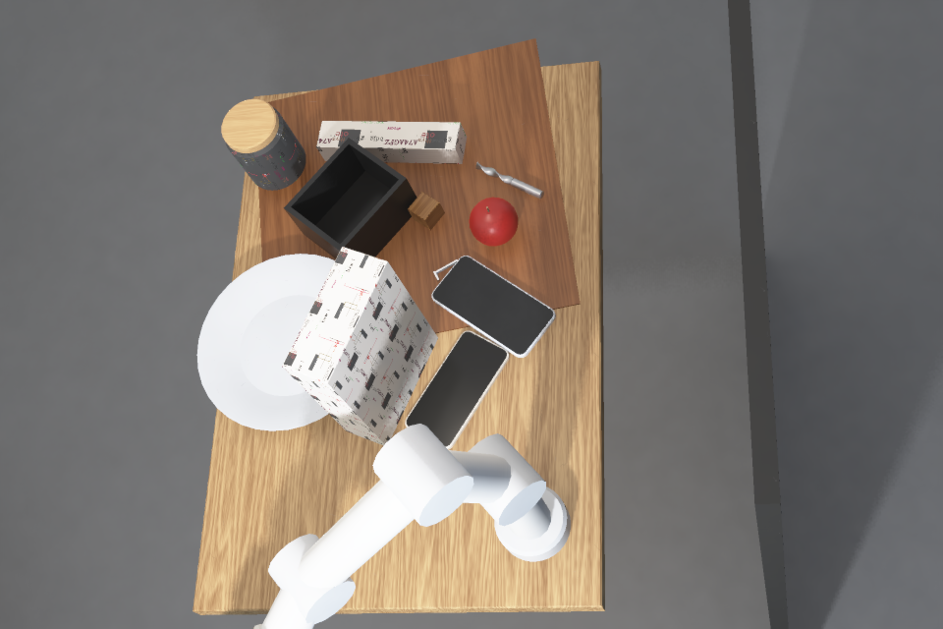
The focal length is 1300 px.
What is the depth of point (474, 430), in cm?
160.7
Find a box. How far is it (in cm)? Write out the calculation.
Location: (397, 140)
Edges: (317, 141), (465, 143)
Size in pixels = √((465 - 317)² + (143 - 141)²) = 148 px
Physical size ≈ 20.6 cm
Distance = focal length × physical size / size in pixels = 1300 × 20.6 / 148 = 180.9 cm
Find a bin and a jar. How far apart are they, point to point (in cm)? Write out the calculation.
Bin: at (351, 200), depth ≈ 177.7 cm
Jar: at (263, 144), depth ≈ 171.8 cm
Difference in the image plane ≈ 13.0 cm
Depth difference = 177.7 - 171.8 = 5.9 cm
Distance = √(difference in the image plane² + depth difference²) = √(13.0² + 5.9²) = 14.3 cm
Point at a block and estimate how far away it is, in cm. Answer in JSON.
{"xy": [426, 210], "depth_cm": 171.0}
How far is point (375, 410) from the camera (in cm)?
155.7
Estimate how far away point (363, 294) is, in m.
1.45
